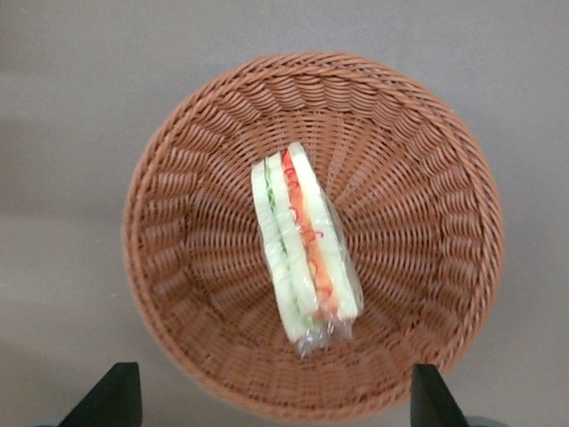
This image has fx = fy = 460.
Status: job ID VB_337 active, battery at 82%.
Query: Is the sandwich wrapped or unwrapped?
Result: Wrapped in clear plastic
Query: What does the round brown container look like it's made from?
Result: Woven wicker or rattan-like strands
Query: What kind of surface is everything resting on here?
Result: A plain grey surface
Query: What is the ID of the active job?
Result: The active job ID is VB_337.
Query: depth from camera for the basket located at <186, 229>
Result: Roughly 40.6 centimetres.
